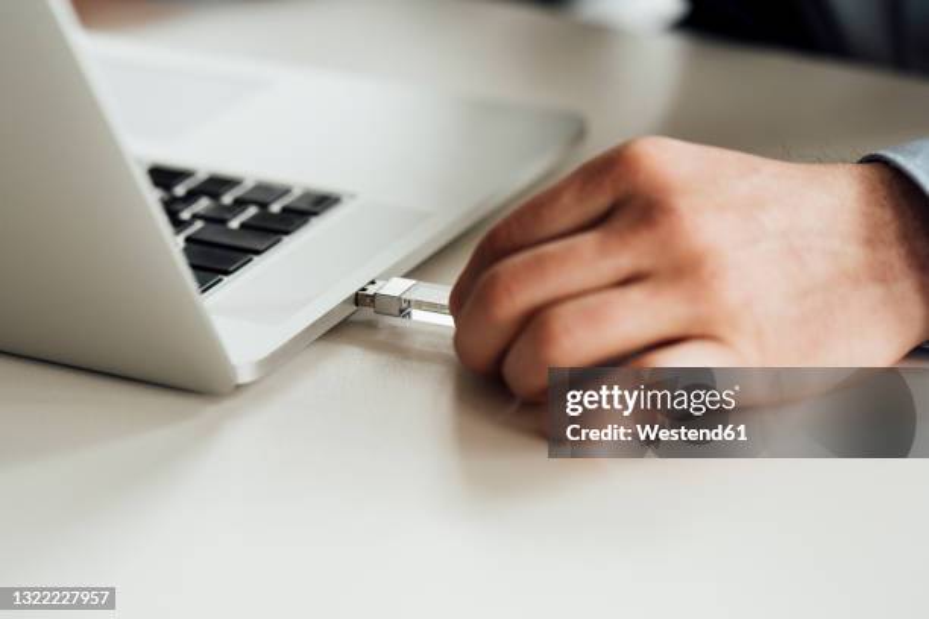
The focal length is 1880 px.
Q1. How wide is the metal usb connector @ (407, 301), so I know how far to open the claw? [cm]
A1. I'd put it at 1.3 cm.

